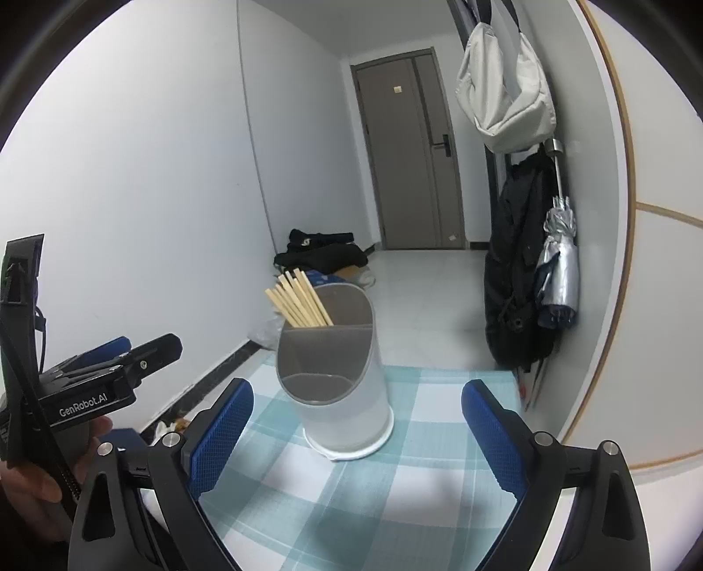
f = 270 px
**Compute the norm of the vector from point (x=442, y=263) to point (x=405, y=147). Measure in metres. Number only.**
1.16

**What distance is point (x=442, y=263) from the camera at in metres? Number only.**
2.17

**Is point (x=431, y=247) or point (x=314, y=203) the nearer one?**
point (x=314, y=203)

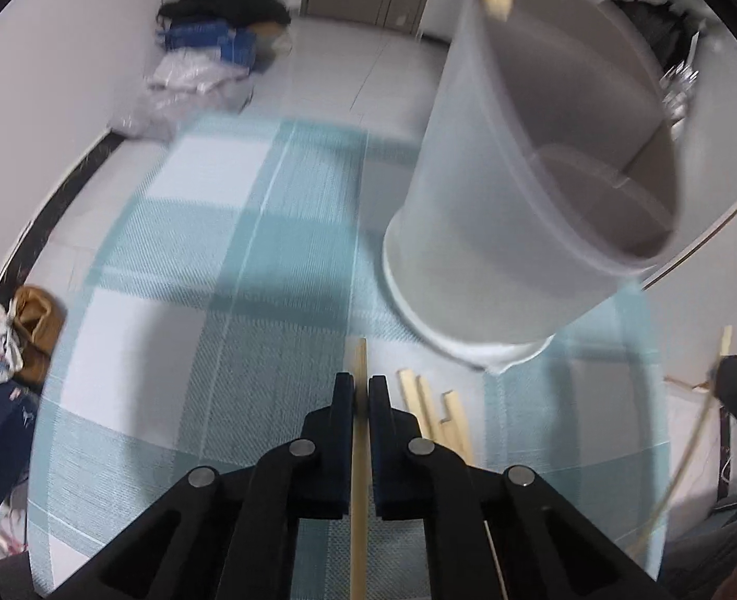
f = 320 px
**Compute the norm of the vector from point (x=498, y=343) to point (x=397, y=390). Measure in metres. Number only.**
0.05

**What distance is point (x=313, y=547) from the camera at in metres? Number only.**
0.11

**Is point (x=397, y=390) or point (x=339, y=148) the nearer one?**
point (x=397, y=390)

